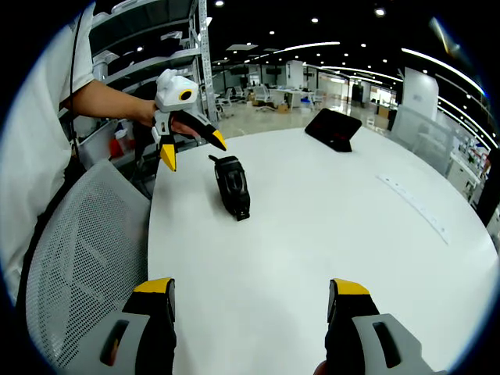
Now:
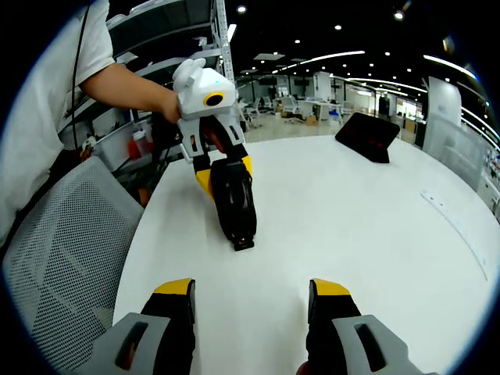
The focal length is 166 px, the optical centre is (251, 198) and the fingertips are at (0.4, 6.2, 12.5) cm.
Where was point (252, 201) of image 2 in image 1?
[246, 187]
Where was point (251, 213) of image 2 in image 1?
[247, 194]
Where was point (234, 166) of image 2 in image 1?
[234, 164]
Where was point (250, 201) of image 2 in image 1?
[245, 187]
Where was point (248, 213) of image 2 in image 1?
[246, 194]
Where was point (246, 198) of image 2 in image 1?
[243, 185]
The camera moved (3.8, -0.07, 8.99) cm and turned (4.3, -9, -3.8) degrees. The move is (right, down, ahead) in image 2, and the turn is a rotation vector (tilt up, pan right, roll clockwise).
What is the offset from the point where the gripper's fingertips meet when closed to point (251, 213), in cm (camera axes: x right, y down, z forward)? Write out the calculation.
Match in image 1: (247, 194)
Lens distortion: small
Without the rotation = (247, 194) rotated by (-4.3, 9, 3.8) degrees = (273, 207)
Disparity in x = 273 − 251 = 22 px
Pixels from centre = 273 − 251 = 22 px
Depth = (focal length × move right − pixels from centre × move ahead) ÷ disparity = (166 × 3.8 − 22 × 8.99) ÷ 22 = (630.8 − 197.78) ÷ 22 = 433.02 ÷ 22 = 19.7 cm
Right of the camera = (x − centre x) × depth ÷ focal length = (251 − 251) × 19.7 ÷ 166 = 0.0 cm
Down from the camera = (y − centre y) × depth ÷ focal length = (213 − 198) × 19.7 ÷ 166 = 1.8 cm
Offset = (right, down, depth) − fingertips = (0.0, 1.8, 19.7) − (0.4, 6.2, 12.5) = (-0.4, -4.4, 7.2) cm
Is that point where the fingertips would close? no
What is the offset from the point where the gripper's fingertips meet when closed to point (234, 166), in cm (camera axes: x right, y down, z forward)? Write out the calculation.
Match in image 1: (234, 164)
Lens distortion: small
Without the rotation = (234, 164) rotated by (-4.3, 9, 3.8) degrees = (262, 177)
Disparity in x = 262 − 234 = 28 px
Pixels from centre = 262 − 251 = 11 px
Depth = (focal length × move right − pixels from centre × move ahead) ÷ disparity = (166 × 3.8 − 11 × 8.99) ÷ 28 = (630.8 − 98.89) ÷ 28 = 531.91 ÷ 28 = 19.0 cm
Right of the camera = (x − centre x) × depth ÷ focal length = (234 − 251) × 19.0 ÷ 166 = -1.9 cm
Down from the camera = (y − centre y) × depth ÷ focal length = (166 − 198) × 19.0 ÷ 166 = -3.7 cm
Offset = (right, down, depth) − fingertips = (-1.9, -3.7, 19.0) − (0.4, 6.2, 12.5) = (-2.3, -9.9, 6.5) cm
Is that point where the fingertips would close? no
